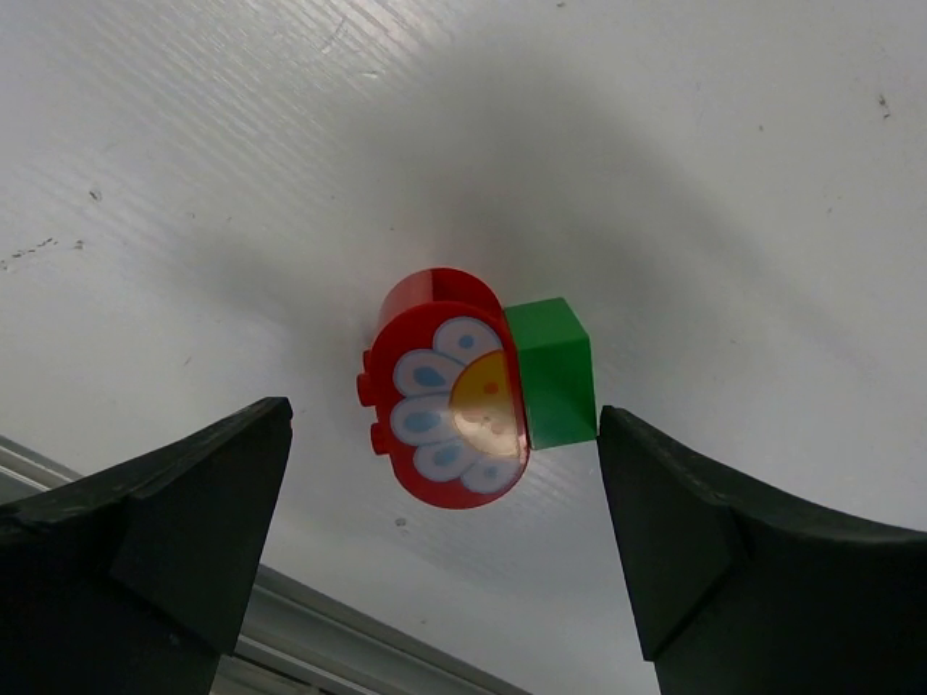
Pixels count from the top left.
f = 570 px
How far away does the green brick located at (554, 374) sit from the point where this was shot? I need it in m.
0.146 meters

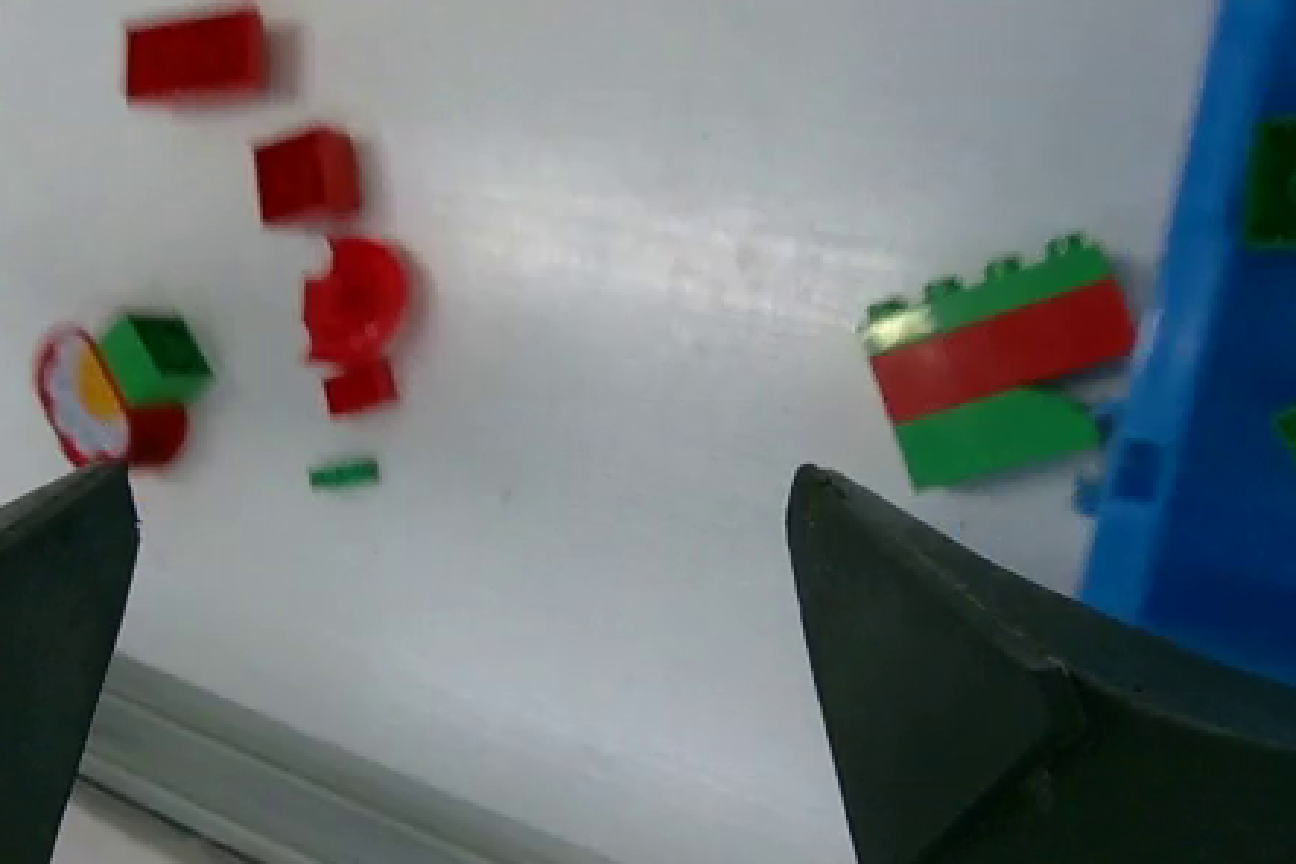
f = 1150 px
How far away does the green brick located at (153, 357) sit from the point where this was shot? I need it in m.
0.432 meters

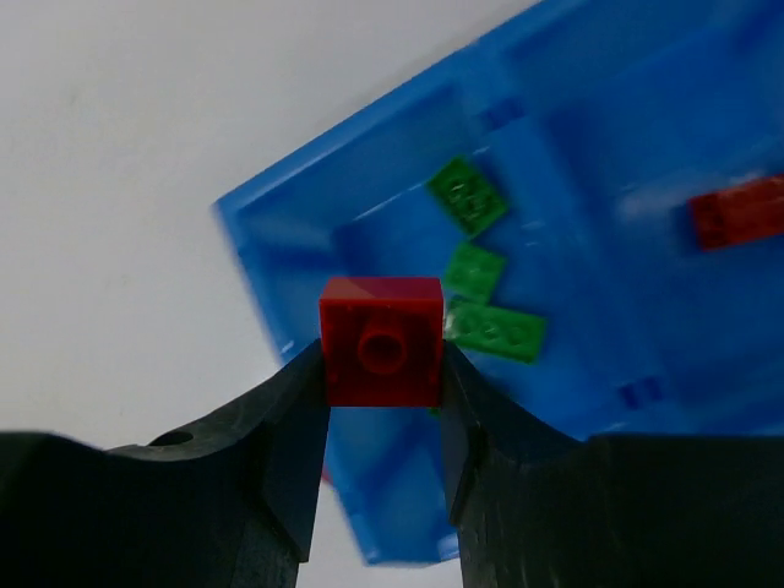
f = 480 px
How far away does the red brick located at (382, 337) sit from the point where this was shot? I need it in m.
0.131 meters

